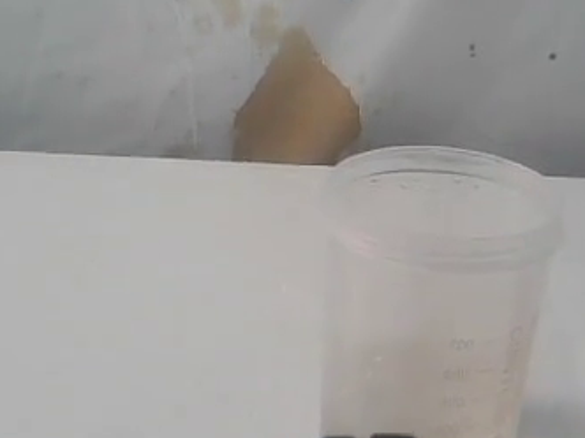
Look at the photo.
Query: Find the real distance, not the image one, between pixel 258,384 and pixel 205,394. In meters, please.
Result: 0.029 m
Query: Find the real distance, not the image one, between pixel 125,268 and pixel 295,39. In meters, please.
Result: 0.311 m
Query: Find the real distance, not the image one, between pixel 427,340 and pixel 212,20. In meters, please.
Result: 0.524 m
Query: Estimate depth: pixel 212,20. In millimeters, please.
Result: 786 mm
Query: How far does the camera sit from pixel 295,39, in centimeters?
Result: 79.2 cm
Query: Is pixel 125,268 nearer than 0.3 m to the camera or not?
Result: No
